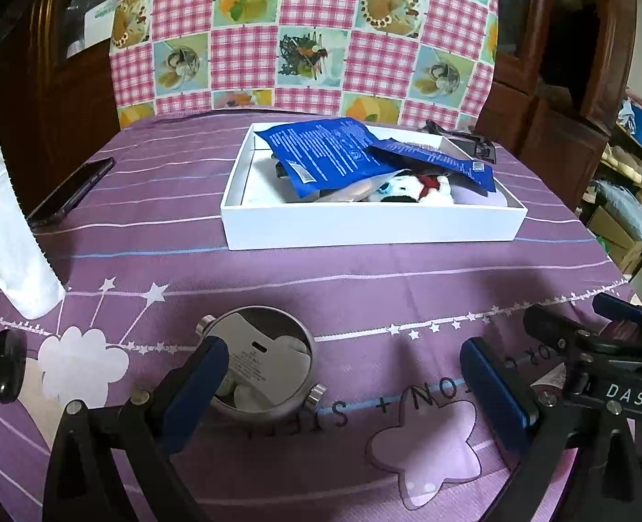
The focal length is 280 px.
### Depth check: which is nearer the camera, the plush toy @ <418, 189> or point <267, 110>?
plush toy @ <418, 189>

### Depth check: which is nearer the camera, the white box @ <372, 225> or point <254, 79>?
white box @ <372, 225>

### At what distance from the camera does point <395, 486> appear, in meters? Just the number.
0.096

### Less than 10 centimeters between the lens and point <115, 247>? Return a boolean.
false

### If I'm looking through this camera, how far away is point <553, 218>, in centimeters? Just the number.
28.5

